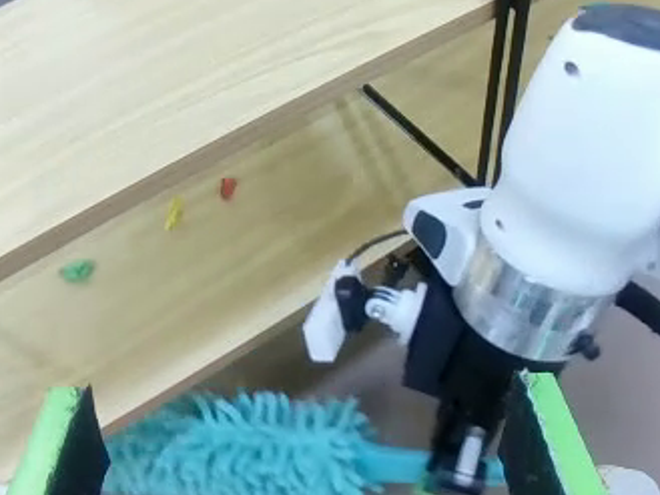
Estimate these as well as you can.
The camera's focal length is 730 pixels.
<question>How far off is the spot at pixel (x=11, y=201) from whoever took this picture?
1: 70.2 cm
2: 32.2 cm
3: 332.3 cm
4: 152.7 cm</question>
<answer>2</answer>
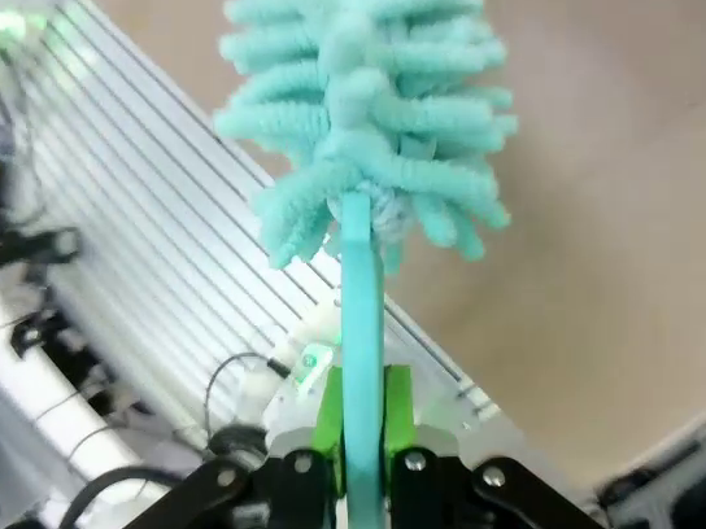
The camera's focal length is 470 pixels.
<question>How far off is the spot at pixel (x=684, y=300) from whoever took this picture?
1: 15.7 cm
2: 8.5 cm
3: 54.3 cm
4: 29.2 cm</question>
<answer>4</answer>
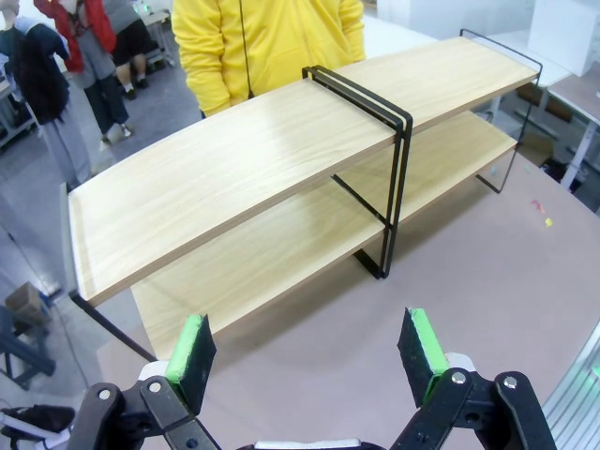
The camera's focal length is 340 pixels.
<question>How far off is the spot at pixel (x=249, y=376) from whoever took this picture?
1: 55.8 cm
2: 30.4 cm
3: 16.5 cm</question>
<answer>1</answer>
